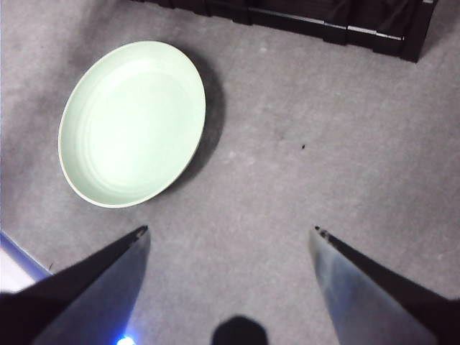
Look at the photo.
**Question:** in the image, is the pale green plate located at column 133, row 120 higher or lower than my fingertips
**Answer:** Higher.

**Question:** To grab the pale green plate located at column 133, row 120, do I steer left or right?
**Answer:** Left.

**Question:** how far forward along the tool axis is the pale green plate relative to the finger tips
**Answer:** Roughly 10.9 inches.

